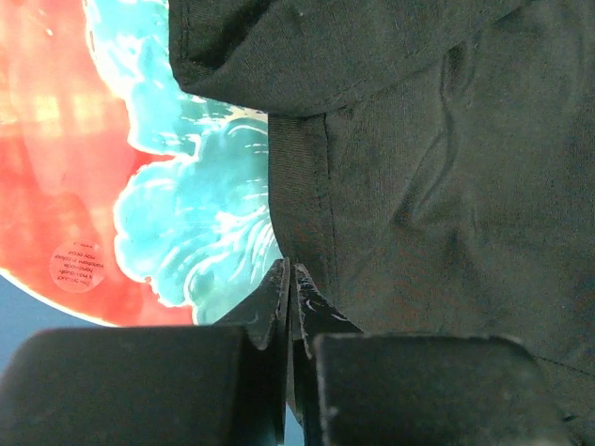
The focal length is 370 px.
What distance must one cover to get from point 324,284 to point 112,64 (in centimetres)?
12.7

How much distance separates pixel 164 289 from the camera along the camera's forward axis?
0.555 feet

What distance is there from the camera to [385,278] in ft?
0.492

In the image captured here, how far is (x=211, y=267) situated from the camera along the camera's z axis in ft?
0.551

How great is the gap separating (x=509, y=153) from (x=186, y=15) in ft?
0.410

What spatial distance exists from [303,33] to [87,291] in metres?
0.144

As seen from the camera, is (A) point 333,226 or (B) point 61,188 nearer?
(A) point 333,226

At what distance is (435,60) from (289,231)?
0.254 ft

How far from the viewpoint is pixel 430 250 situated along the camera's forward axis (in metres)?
0.148

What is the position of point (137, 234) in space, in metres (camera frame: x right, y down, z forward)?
(-0.074, 0.005, 0.169)

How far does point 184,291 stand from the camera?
169mm

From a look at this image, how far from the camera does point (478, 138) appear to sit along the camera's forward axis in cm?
13.5

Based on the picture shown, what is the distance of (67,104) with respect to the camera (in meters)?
0.157

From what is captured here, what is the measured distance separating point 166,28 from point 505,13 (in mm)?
126

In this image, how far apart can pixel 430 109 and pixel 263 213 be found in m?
0.079

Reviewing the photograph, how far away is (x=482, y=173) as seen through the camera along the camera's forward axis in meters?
0.139

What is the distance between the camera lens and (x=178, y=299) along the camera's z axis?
168 mm

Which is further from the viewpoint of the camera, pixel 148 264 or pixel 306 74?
pixel 148 264

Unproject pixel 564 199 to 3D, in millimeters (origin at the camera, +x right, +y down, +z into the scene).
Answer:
(103, -9, 140)

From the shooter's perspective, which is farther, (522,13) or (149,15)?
(149,15)

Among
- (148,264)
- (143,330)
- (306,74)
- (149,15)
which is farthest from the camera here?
(148,264)

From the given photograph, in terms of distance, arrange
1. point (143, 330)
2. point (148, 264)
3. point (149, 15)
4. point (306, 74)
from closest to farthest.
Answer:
point (143, 330) < point (306, 74) < point (149, 15) < point (148, 264)

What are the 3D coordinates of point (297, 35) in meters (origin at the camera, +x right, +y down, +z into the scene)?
(0.000, -0.059, 0.114)
